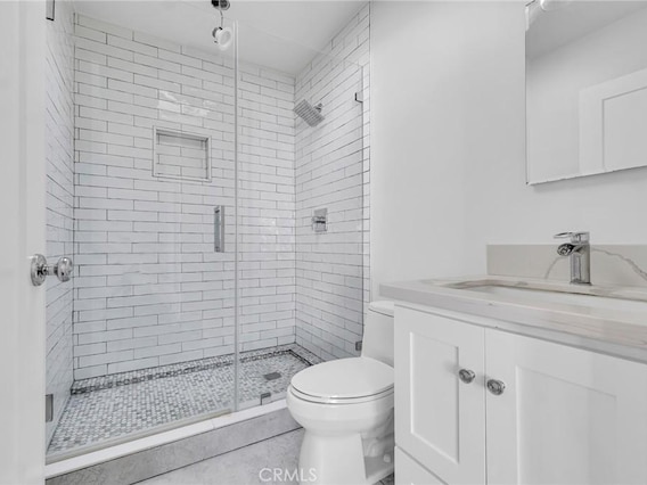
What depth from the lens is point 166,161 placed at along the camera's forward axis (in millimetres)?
2289

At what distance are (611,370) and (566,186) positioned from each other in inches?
32.5

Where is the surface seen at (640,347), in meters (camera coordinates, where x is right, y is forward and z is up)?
(0.52, 0.56, -0.17)

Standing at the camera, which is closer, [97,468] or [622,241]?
[622,241]

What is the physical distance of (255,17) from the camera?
222 cm

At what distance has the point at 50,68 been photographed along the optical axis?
5.09 ft

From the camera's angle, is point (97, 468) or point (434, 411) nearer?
point (434, 411)

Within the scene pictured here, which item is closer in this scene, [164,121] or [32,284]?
[32,284]

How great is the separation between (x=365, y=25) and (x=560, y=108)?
1464 millimetres

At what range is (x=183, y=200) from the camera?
7.59 ft

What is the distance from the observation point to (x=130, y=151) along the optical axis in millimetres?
2197

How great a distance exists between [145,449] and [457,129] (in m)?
2.01

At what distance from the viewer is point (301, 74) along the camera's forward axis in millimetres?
2712

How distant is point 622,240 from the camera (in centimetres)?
107

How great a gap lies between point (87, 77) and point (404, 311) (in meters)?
2.37

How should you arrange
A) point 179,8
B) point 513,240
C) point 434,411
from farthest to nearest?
1. point 179,8
2. point 513,240
3. point 434,411

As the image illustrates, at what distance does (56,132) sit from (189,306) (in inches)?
51.5

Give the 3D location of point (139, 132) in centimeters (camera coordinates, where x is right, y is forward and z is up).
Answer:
(-126, 221, 75)

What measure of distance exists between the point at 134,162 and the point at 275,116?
1.11m

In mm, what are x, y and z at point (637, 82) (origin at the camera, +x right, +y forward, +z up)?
(957, 1046, 490)

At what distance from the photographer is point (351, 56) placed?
2.30 meters

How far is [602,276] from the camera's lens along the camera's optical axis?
110 centimetres

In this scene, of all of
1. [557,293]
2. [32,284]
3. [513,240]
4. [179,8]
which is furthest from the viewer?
[179,8]
